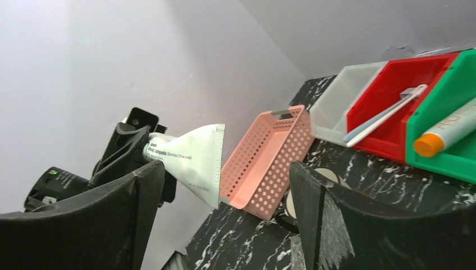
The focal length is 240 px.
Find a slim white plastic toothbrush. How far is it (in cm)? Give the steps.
Location: (374, 123)
Edge pixels: (346, 144), (422, 84)
Span in pixels = √((422 − 346)² + (144 − 84)²) = 97 px
True span ≈ 18.2 cm
Depth = focal length × true span ÷ span in pixels = 240 × 18.2 ÷ 97 = 45.0 cm
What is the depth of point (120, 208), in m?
0.091
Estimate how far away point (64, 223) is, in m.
0.061
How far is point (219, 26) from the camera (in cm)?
75.0
